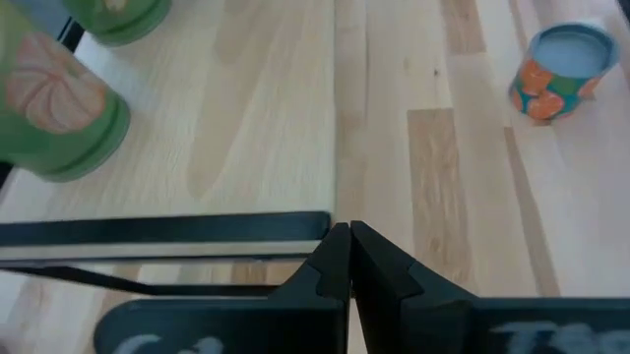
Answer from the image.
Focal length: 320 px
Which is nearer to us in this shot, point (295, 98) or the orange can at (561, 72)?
Point (295, 98)
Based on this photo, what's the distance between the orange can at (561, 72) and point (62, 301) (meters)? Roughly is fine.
Approximately 0.50 m
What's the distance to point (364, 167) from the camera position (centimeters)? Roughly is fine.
Approximately 32 cm
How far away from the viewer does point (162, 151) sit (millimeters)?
Approximately 176 mm
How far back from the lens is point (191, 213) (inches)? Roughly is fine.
Approximately 6 in
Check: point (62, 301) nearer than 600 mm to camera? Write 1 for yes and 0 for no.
1
